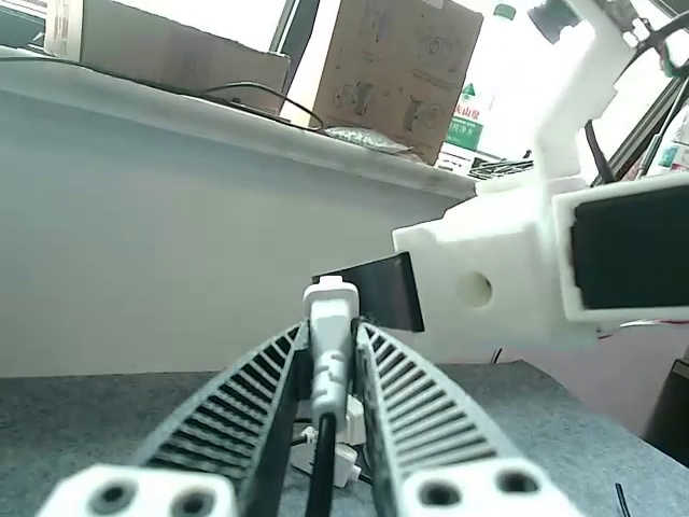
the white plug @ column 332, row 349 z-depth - 126 mm
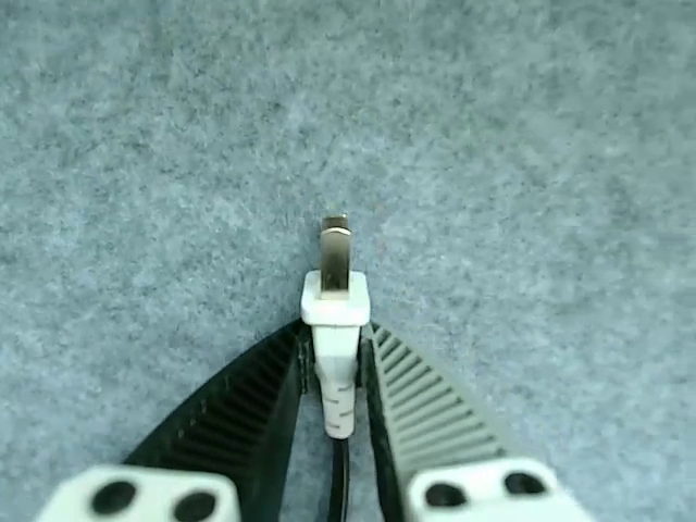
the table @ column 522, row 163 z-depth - 111 mm
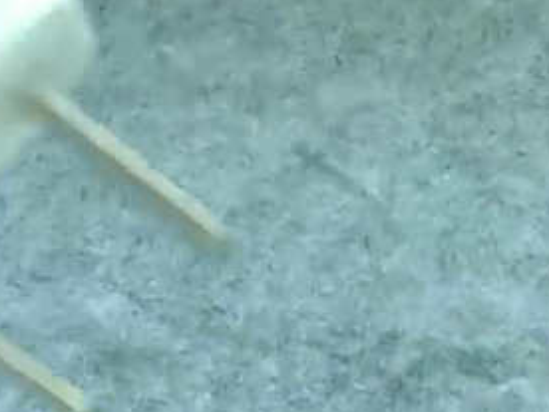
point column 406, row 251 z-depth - 213 mm
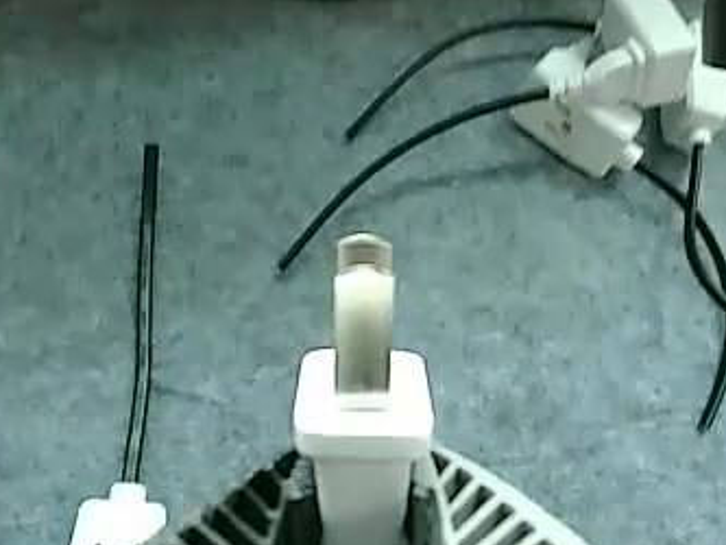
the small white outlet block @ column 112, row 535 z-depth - 309 mm
